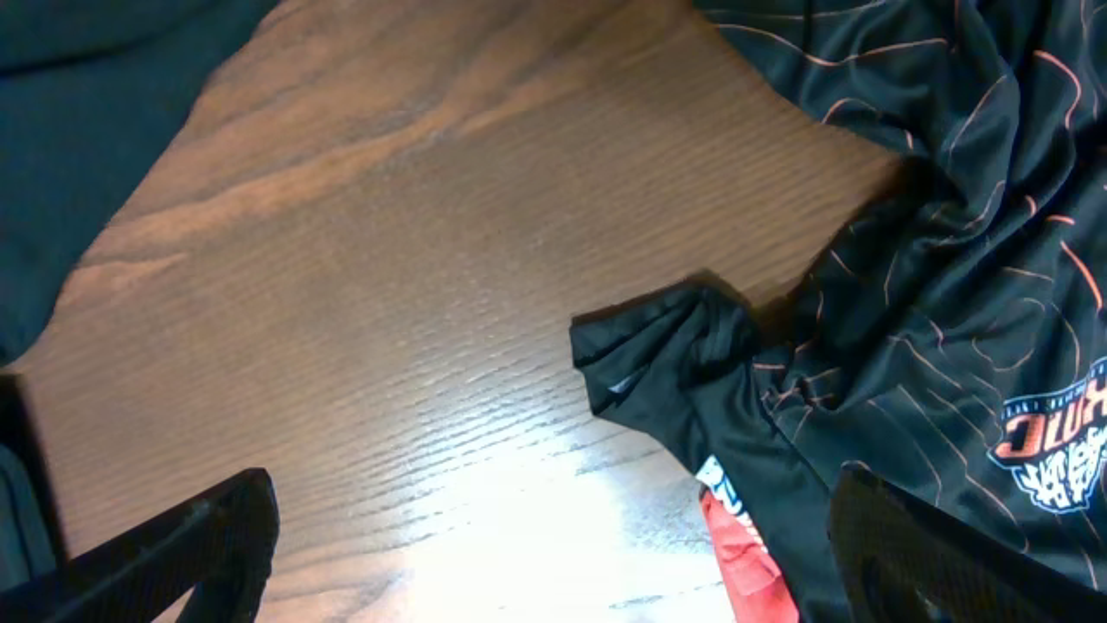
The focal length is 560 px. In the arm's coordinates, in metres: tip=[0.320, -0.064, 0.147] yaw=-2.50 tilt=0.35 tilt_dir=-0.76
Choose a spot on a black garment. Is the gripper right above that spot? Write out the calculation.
Black garment: pixel (109, 61)
Going straight down, the gripper lands at: (571, 356)
Gap right in the image ~ -0.209 m
Gap up in the image ~ 0.133 m
Image right, in the arm's axes = (cos(yaw), sin(yaw)) = (cos(-2.50), sin(-2.50)) = (-0.801, -0.598)
Image up, in the arm's axes = (-sin(yaw), cos(yaw)) = (0.598, -0.801)
Move = gap right * image right + gap up * image up = -0.209 * (-0.801, -0.598) + 0.133 * (0.598, -0.801) = (0.247, 0.018) m
Goal = tip + move = (0.320, -0.064) + (0.247, 0.018) = (0.567, -0.046) m
Distance to move = sqrt(0.247**2 + 0.018**2) = 0.248 m
Lined up (within 0.02 m)? 0.248 >= 0.02, so no
